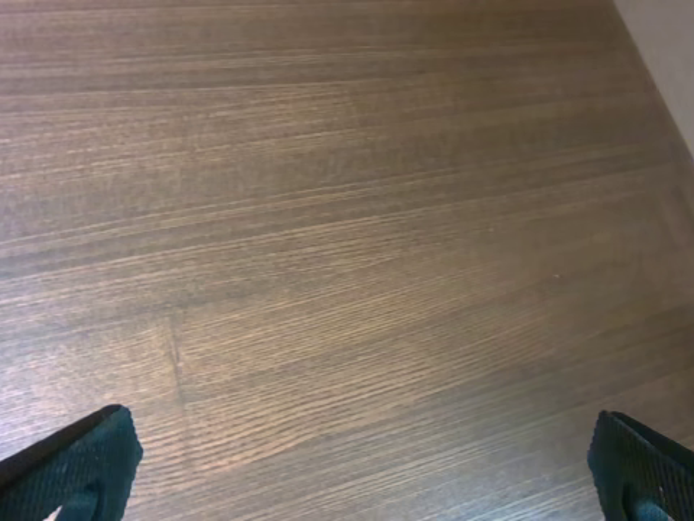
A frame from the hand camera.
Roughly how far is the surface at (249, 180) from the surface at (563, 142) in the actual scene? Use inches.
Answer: approx 10.8 inches
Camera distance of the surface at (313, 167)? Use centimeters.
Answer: Approximately 35.1 centimeters.
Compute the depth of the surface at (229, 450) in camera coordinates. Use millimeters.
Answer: 287 millimeters from the camera.
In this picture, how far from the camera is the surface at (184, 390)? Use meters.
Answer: Close to 0.292 meters.
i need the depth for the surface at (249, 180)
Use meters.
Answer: Around 0.339 meters.
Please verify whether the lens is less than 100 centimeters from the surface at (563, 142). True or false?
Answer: true
